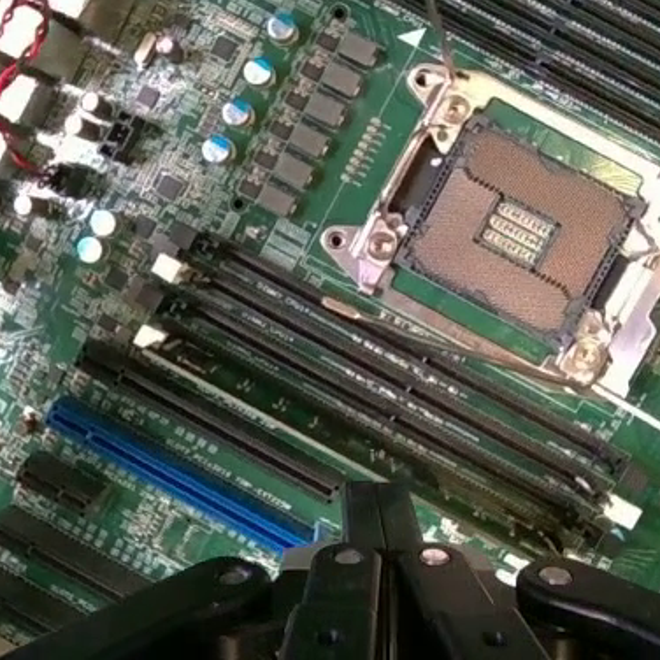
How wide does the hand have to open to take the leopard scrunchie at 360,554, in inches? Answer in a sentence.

I don't see a leopard scrunchie.

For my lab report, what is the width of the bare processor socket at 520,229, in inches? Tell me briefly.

Maybe 2.3 inches.

